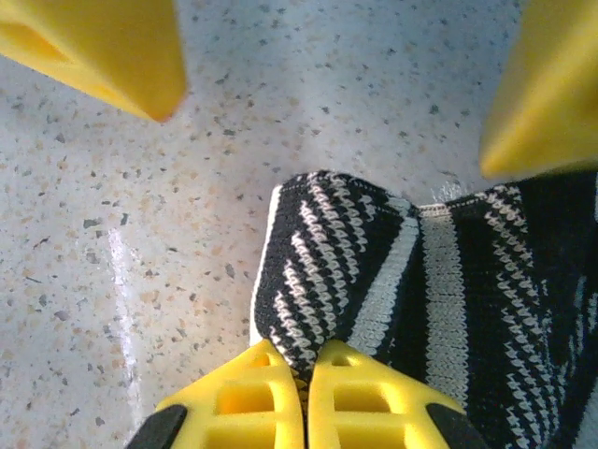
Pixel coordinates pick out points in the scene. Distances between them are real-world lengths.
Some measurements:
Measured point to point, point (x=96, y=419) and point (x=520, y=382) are one hundred nineteen millimetres apart.
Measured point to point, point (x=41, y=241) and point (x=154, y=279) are thirty-eight millimetres apart.
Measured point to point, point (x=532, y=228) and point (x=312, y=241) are sixty-five millimetres apart.
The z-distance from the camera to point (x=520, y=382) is ninety-five millimetres.
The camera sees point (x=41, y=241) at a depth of one hundred fifteen millimetres.
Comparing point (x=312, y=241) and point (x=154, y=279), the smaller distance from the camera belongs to point (x=312, y=241).
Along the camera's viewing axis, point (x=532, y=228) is one hundred two millimetres out.
